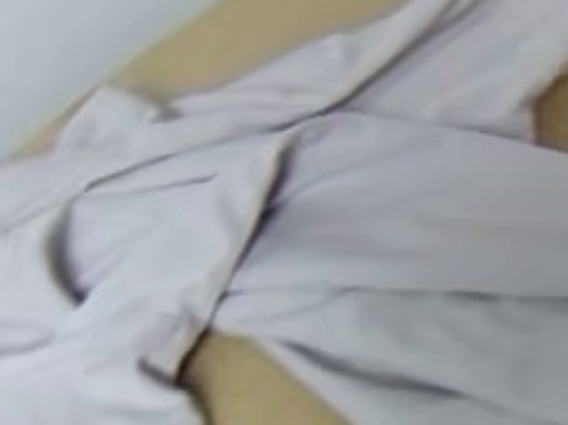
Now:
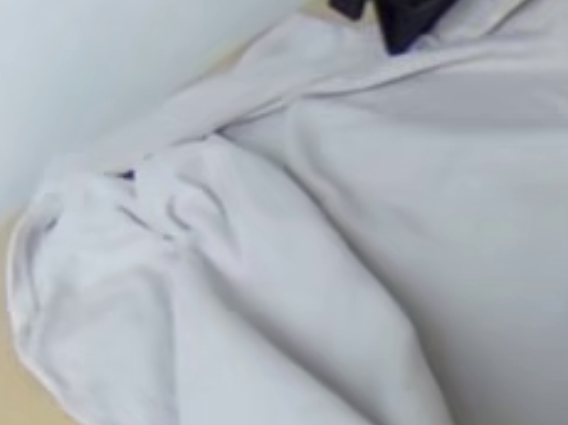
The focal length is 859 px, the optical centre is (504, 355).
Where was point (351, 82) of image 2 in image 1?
[172, 184]
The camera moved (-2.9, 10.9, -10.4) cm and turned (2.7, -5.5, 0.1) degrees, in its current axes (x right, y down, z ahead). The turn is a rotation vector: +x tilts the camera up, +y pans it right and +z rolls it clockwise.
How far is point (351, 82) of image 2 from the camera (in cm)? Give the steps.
In image 1: (172, 184)
Lens distortion: too large to triangulate
Depth ≈ 52.1 cm
